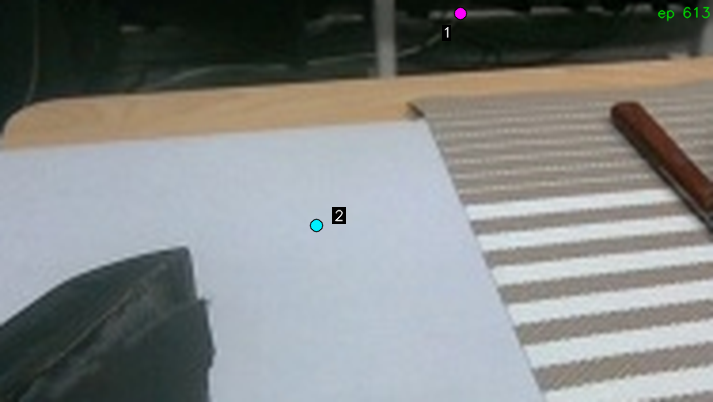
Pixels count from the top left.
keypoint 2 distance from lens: 0.34 meters
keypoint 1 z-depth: 2.24 meters
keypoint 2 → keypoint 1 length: 1.99 meters
